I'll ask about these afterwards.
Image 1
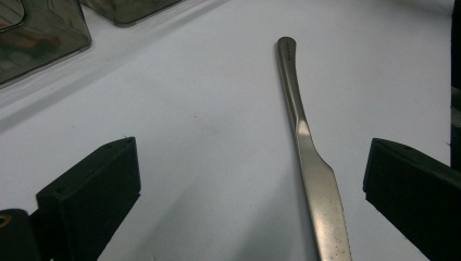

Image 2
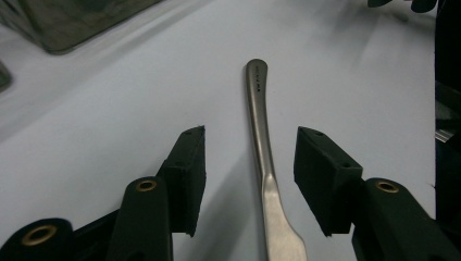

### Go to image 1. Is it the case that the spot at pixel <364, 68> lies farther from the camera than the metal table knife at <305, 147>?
Yes.

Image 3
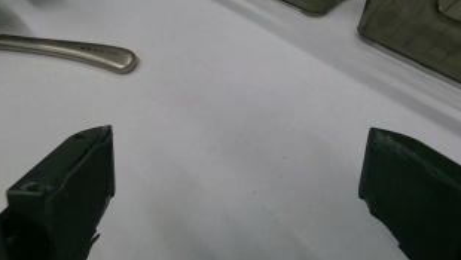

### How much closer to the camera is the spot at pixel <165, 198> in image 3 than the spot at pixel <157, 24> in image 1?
7.0 cm.

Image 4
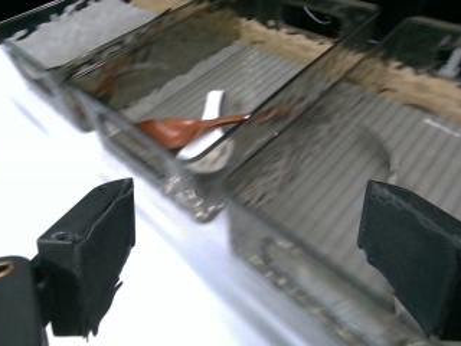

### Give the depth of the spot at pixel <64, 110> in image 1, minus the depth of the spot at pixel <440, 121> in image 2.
-98.7 cm.

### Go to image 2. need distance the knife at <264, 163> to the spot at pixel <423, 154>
Around 13.3 cm.

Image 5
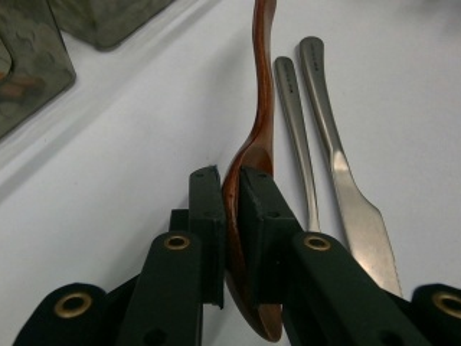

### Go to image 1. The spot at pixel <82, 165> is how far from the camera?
Around 7.0 cm.

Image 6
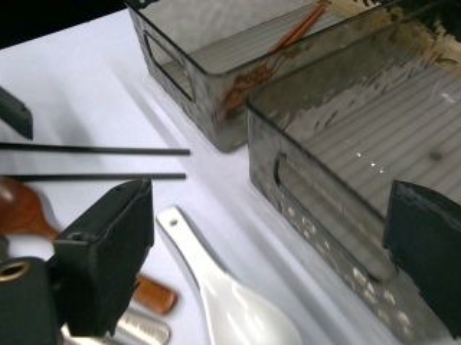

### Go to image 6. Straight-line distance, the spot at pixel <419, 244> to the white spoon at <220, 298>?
Around 12.3 cm.

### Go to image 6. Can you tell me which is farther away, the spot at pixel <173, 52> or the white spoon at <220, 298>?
The spot at pixel <173, 52>.

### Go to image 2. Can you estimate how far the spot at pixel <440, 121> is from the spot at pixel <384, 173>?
Around 133.1 cm.

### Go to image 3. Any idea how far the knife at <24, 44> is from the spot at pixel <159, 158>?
Around 13.8 cm.

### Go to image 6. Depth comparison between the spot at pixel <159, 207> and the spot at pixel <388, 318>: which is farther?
The spot at pixel <159, 207>.

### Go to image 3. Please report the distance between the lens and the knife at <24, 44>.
Around 20.8 cm.

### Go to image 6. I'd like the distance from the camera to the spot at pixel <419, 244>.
Around 8.0 cm.

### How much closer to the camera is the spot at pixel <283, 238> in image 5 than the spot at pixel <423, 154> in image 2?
10.3 cm.

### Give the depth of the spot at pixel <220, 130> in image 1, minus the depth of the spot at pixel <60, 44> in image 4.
-25.1 cm.

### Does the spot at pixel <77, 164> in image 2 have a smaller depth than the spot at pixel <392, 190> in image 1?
No.

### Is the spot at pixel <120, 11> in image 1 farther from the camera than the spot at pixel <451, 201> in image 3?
Yes.

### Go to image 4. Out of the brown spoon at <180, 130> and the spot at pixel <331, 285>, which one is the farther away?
The brown spoon at <180, 130>.

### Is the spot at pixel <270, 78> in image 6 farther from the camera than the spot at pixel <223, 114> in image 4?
No.

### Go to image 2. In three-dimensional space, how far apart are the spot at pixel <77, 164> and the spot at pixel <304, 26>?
Around 24.3 cm.

